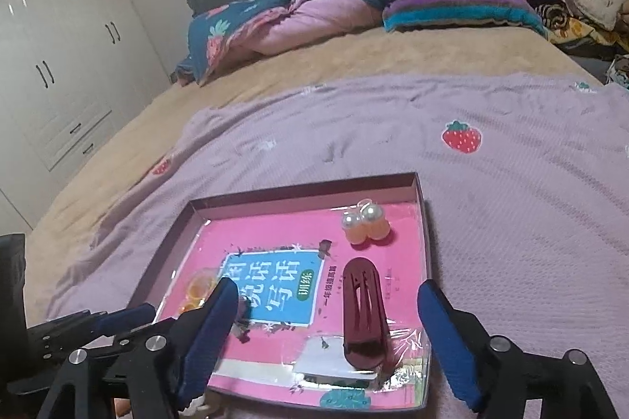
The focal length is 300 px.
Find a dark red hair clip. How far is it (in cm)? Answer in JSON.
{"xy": [364, 318], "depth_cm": 21.2}
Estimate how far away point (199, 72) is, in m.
1.20
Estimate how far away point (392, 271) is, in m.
0.26
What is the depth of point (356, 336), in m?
0.19
